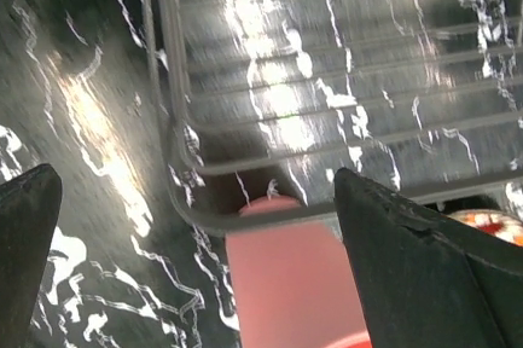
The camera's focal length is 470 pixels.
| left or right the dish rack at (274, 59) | Right. |
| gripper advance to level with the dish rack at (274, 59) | 12 cm. |
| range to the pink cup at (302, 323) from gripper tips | 12 cm. |
